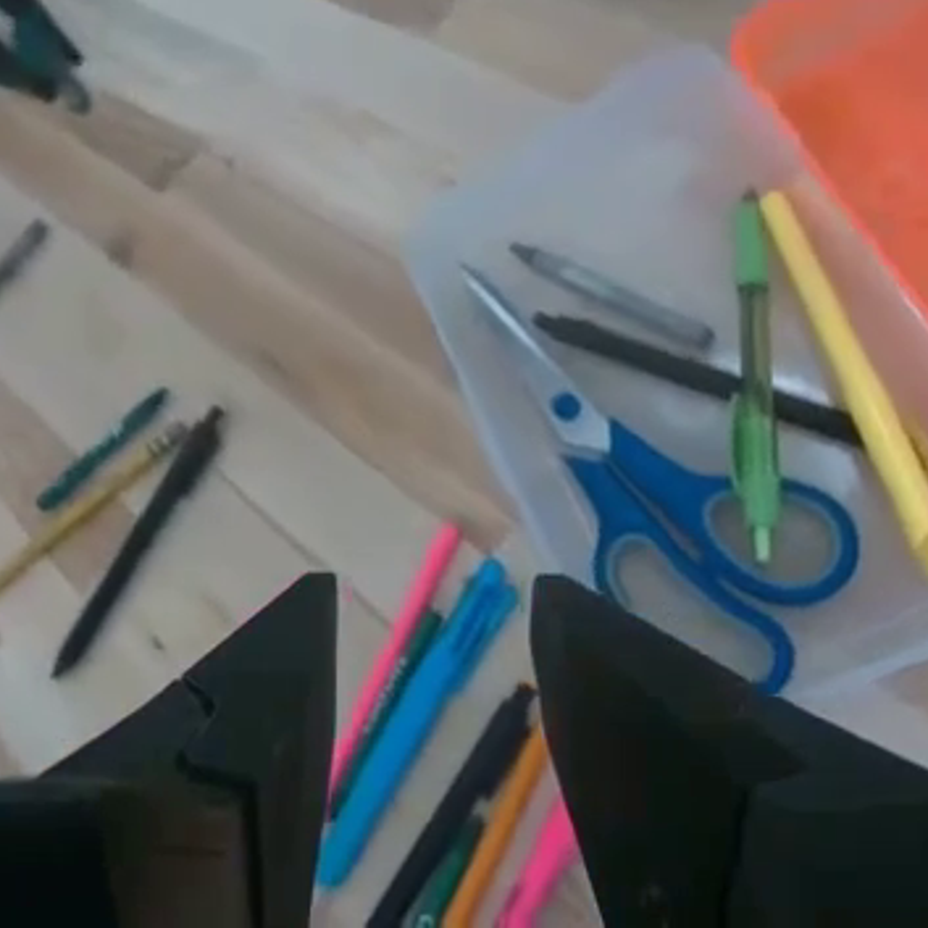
In this image, the scissors at column 666, row 508 sits on the gripper's right.
Measured along the approach axis, the fingertips are short of the scissors at column 666, row 508 by 170 mm.
